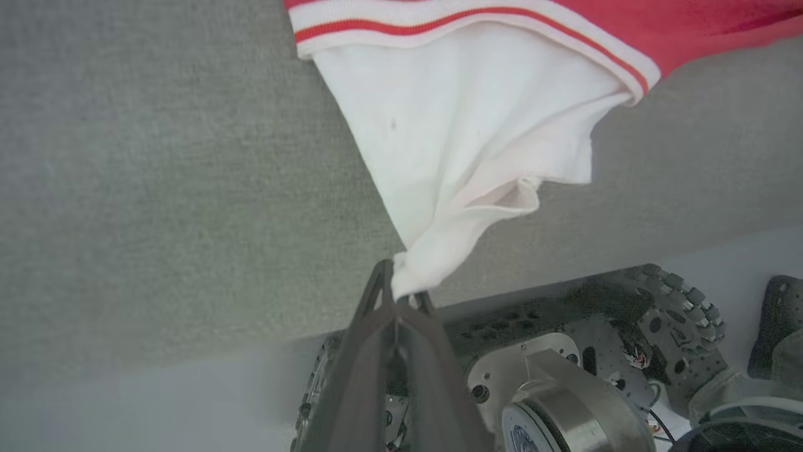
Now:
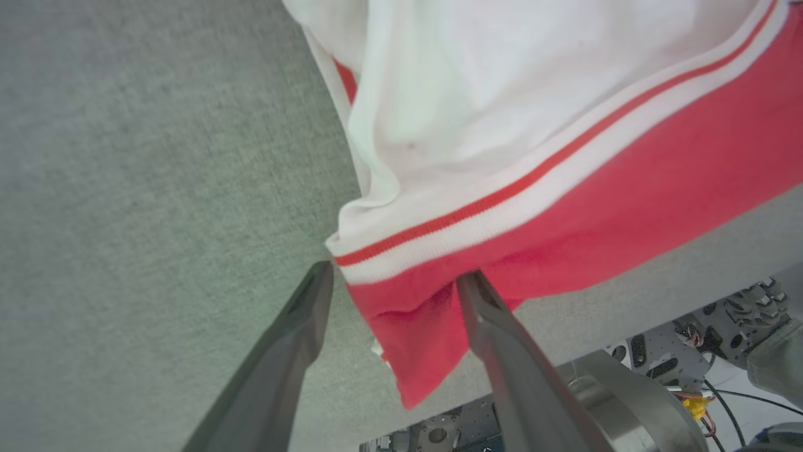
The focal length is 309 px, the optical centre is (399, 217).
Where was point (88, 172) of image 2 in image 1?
out of view
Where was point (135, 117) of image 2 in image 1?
out of view
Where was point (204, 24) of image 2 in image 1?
out of view
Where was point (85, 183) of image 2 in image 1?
out of view
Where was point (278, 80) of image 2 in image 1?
out of view
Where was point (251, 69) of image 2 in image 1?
out of view
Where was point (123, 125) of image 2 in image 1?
out of view
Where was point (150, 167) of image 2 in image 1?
out of view
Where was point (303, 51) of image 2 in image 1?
out of view
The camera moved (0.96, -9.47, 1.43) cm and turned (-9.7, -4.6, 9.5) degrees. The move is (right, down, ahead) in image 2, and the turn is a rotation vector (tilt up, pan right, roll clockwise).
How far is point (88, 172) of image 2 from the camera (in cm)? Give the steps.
In image 1: out of view, so can't triangulate
Depth by eye: about 8.8 cm
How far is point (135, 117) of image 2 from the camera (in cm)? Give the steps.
In image 1: out of view, so can't triangulate
Depth by eye: about 8.5 cm
